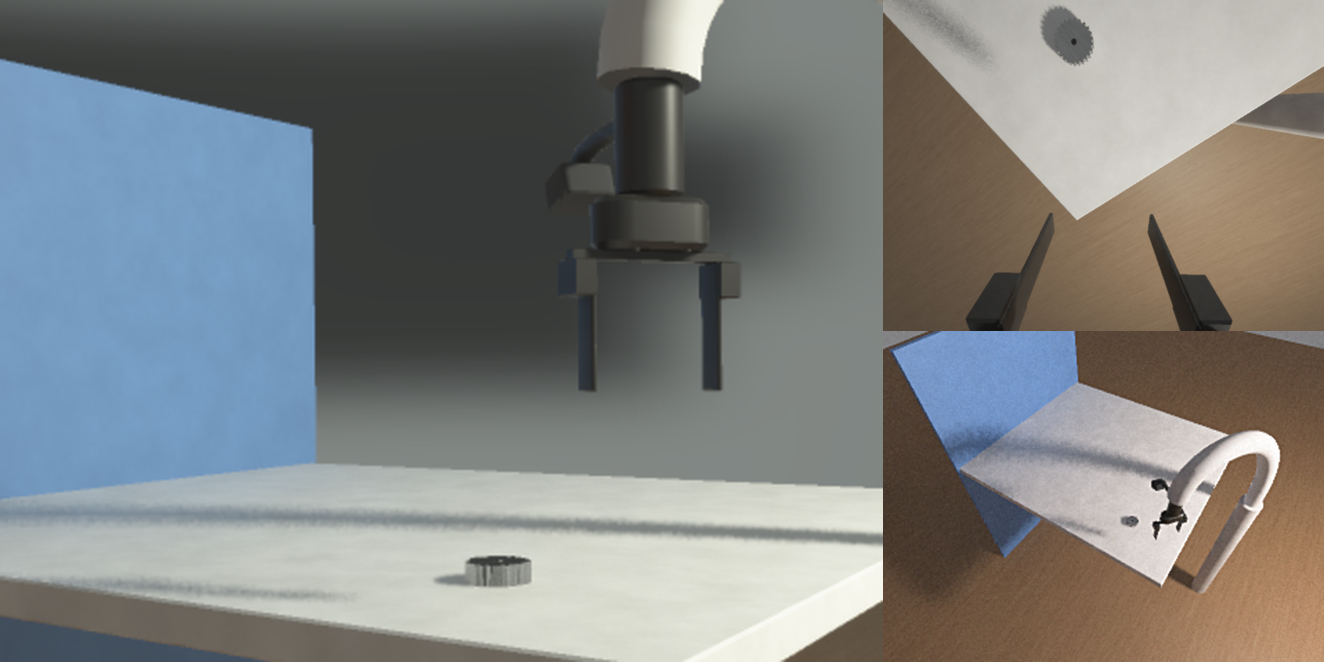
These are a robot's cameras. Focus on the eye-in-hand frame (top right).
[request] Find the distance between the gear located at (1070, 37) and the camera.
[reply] Around 20cm.
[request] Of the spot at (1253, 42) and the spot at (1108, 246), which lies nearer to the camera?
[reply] The spot at (1253, 42).
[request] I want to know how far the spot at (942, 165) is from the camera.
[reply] Around 118cm.
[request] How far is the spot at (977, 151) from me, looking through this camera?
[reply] Around 115cm.
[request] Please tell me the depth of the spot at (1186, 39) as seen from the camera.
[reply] Around 22cm.
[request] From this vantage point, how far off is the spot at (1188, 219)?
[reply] Around 131cm.
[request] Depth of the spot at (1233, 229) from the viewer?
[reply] Around 133cm.
